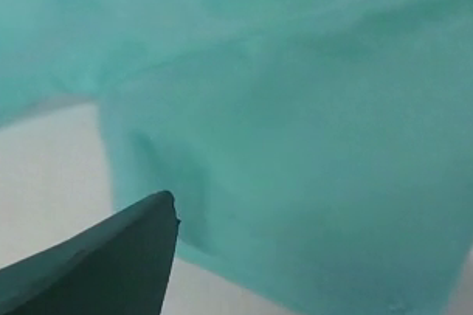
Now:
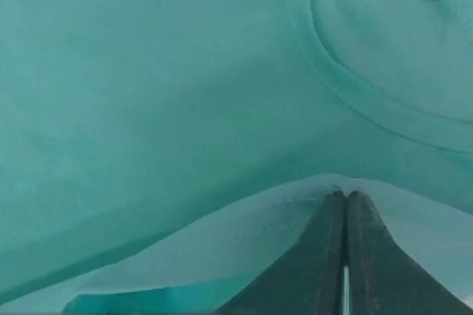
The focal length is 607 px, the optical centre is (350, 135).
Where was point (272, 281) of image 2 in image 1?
on the gripper
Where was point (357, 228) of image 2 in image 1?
on the gripper
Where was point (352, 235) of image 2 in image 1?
on the gripper
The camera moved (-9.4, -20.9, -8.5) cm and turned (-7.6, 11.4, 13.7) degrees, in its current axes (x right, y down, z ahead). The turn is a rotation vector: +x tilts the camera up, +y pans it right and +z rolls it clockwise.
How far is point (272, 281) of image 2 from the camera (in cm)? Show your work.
Match in image 1: it moves with the camera, so can't triangulate
Depth ≈ 9.1 cm
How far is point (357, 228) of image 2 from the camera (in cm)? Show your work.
Match in image 1: it moves with the camera, so can't triangulate
Depth ≈ 11.7 cm
